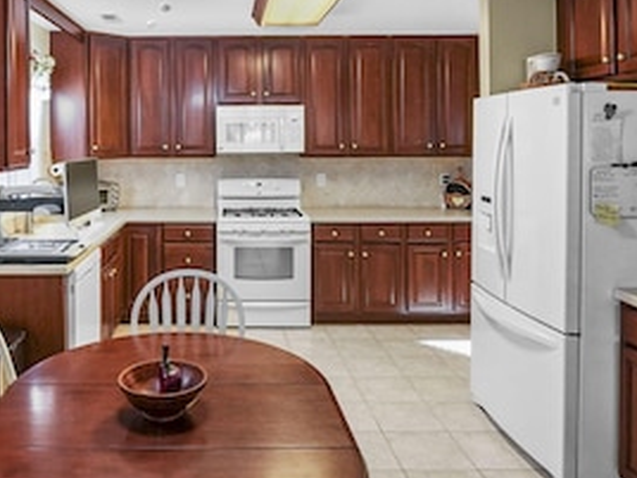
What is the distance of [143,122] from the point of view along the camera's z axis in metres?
4.81

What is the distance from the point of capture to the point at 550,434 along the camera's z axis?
2922 millimetres

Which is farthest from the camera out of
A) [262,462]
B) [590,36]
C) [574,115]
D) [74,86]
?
[74,86]

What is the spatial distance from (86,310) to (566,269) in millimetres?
2447

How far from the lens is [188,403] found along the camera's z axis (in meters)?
1.57

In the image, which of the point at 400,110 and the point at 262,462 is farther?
the point at 400,110

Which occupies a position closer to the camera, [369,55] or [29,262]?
[29,262]

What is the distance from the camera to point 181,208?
532cm

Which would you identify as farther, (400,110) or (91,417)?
(400,110)

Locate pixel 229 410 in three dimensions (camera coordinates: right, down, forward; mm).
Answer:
(-265, 460, 1694)

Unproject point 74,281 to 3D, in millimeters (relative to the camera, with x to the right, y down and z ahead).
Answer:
(-1311, 225, 3012)

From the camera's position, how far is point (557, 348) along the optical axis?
2809 mm

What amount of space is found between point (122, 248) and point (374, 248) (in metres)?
2.02

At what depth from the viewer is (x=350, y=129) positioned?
5092mm

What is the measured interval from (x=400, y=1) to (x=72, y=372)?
3065 mm

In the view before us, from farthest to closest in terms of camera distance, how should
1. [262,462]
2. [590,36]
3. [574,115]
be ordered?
[590,36] → [574,115] → [262,462]

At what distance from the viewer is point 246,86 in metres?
4.90

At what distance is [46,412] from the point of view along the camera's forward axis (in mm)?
1585

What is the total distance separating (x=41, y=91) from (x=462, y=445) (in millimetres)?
3755

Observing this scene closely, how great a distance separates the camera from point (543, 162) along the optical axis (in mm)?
2786

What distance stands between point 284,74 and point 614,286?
3063mm

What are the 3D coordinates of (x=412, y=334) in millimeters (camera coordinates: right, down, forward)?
(650, 680, 4897)

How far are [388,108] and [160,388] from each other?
395 centimetres
